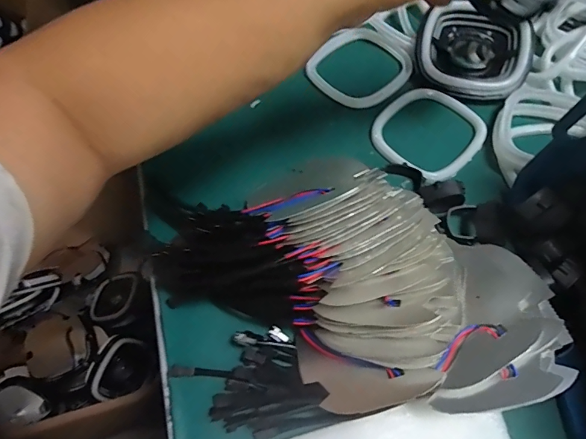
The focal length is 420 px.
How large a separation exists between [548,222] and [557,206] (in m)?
0.017

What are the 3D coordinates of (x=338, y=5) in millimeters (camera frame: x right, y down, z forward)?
(32, -149, 289)

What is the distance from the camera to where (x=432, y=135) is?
0.504 meters

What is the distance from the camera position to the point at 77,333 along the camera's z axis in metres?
0.882

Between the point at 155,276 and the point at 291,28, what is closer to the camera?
the point at 291,28

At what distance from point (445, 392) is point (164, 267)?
27.9cm

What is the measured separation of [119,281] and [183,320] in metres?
0.702

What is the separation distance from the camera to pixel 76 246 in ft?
3.584

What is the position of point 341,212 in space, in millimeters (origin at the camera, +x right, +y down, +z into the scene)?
(43, -6, 366)

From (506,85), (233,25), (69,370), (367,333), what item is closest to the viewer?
(233,25)

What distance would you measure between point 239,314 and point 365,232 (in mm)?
143

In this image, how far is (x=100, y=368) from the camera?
32.62 inches

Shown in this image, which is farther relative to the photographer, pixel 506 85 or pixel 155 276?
pixel 506 85

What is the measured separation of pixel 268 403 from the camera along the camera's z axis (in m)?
0.350

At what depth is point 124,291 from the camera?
3.208ft

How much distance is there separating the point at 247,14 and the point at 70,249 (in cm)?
99.9

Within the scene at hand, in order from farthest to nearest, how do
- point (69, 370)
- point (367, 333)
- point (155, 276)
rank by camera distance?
point (69, 370), point (155, 276), point (367, 333)

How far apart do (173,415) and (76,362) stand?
0.610 metres

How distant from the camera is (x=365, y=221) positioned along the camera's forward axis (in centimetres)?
35.7

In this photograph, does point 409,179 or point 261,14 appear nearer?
point 261,14

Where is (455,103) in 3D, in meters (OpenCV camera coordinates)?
(0.200, -0.143, 0.511)

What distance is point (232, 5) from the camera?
0.281m

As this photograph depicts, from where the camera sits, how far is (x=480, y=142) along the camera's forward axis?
1.616ft
